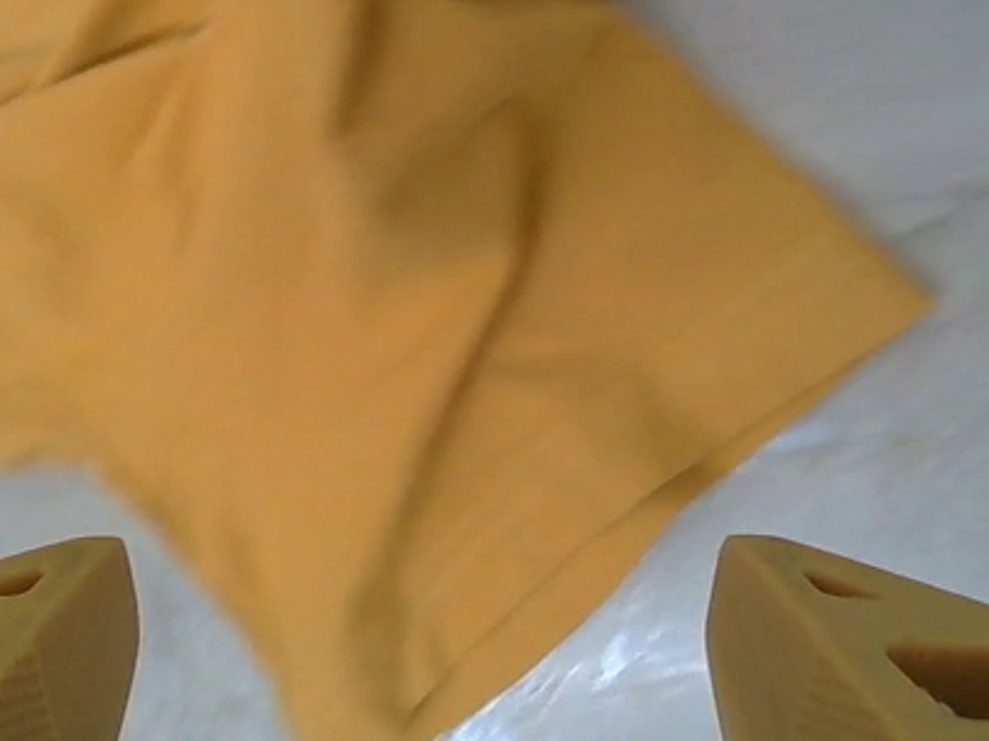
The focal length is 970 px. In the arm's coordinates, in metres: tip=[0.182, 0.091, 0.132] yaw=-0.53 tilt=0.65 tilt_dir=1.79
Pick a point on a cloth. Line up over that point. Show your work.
Cloth: pixel (146, 92)
Going straight down, the gripper lands at: (691, 397)
Offset right in the image ≈ -0.139 m
Offset up in the image ≈ 0.071 m
Image right, in the arm's axes = (cos(yaw), sin(yaw)) = (cos(-0.53), sin(-0.53)) = (0.863, -0.506)
Image up, in the arm's axes = (-sin(yaw), cos(yaw)) = (0.506, 0.863)
Move = offset right × image right + offset up × image up = -0.139 × (0.863, -0.506) + 0.071 × (0.506, 0.863) = (-0.084, 0.132) m
Target = tip + move = (0.182, 0.091) + (-0.084, 0.132) = (0.098, 0.223) m
Distance to move = √((-0.084)² + 0.132²) = 0.156 m
Already lined up (within 0.02 m)? 0.156 ≥ 0.02, so no
